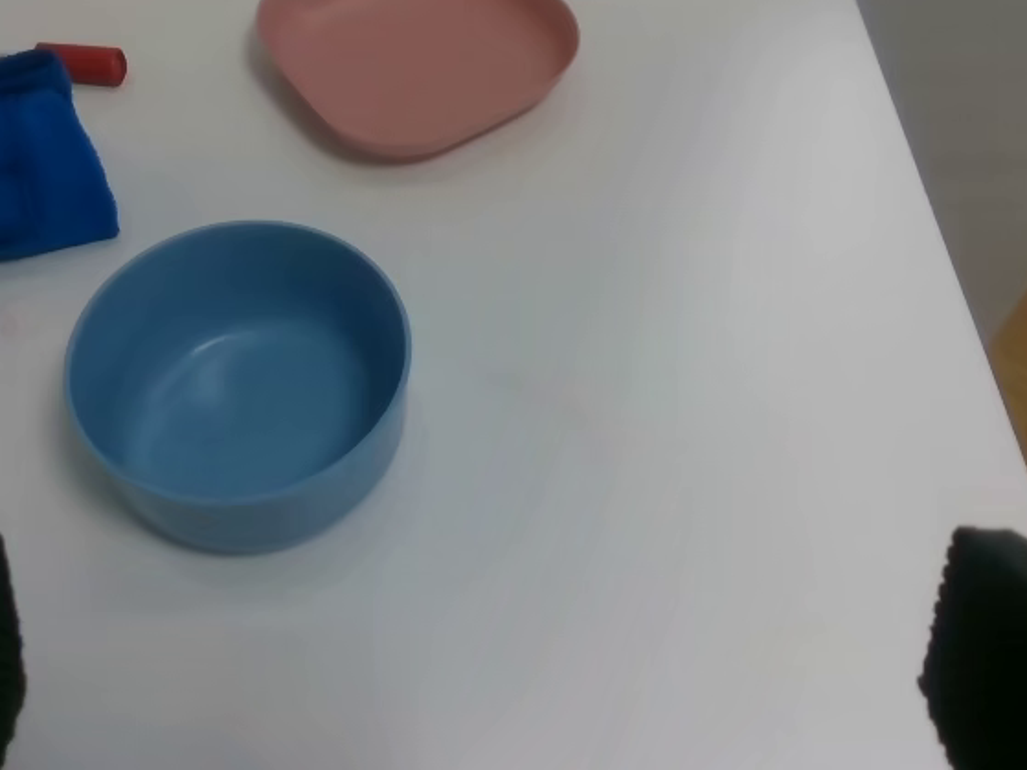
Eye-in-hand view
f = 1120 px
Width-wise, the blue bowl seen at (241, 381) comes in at 12 centimeters.
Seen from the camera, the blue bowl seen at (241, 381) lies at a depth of 42 centimeters.
